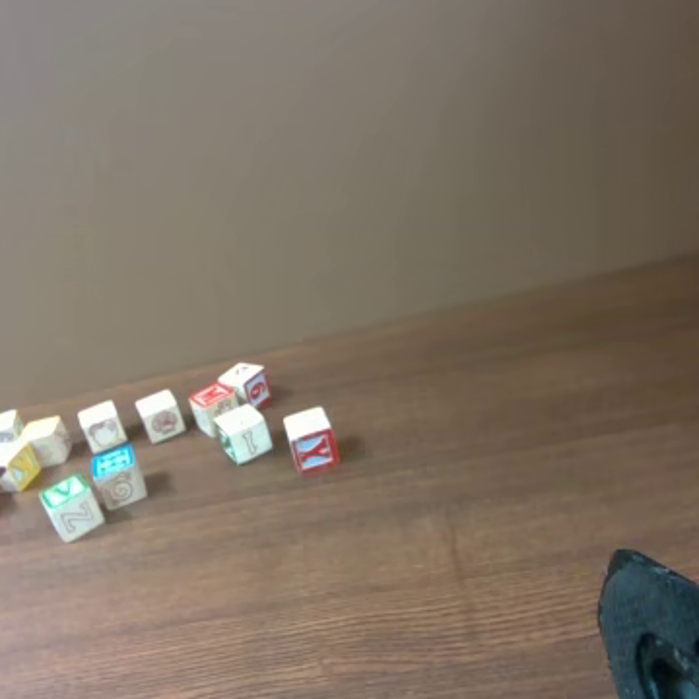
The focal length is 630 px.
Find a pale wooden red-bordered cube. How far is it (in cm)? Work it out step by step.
Pixel: (309, 430)
Endpoints: (303, 413), (321, 472)
Span in pixels = sqrt((321 - 303)^2 + (472 - 413)^2) = 62 px
True span ≈ 4.3 cm
Distance = focal length * true span / span in pixels = 630 * 4.3 / 62 = 43.7 cm
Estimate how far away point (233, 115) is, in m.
0.554
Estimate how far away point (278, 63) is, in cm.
53.8
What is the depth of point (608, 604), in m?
0.093
